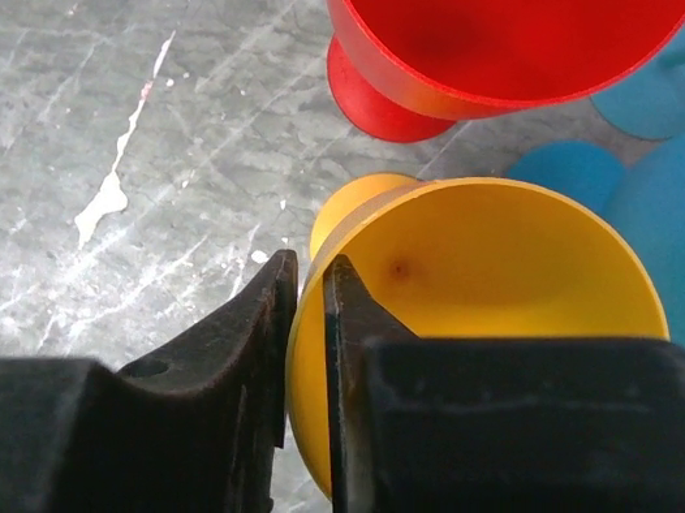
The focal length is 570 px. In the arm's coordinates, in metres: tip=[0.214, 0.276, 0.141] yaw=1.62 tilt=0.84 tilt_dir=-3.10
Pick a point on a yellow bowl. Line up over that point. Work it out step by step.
Yellow bowl: pixel (486, 258)
Spot straight below the gripper: (320, 227)
Offset right in the image ≈ 0.052 m
Offset up in the image ≈ 0.000 m
Image right, in the arm's axes = (cos(yaw), sin(yaw)) = (cos(1.62), sin(1.62)) = (-0.049, 0.999)
Image up, in the arm's axes = (-sin(yaw), cos(yaw)) = (-0.999, -0.049)
Move = offset right × image right + offset up × image up = 0.052 × (-0.049, 0.999) + 0.000 × (-0.999, -0.049) = (-0.003, 0.052) m
New position = tip + move = (0.214, 0.276) + (-0.003, 0.052) = (0.211, 0.328) m
Length of the move = √((-0.003)² + 0.052²) = 0.052 m
Lined up before moving (within 0.02 m)? 0.052 ≥ 0.02, so no
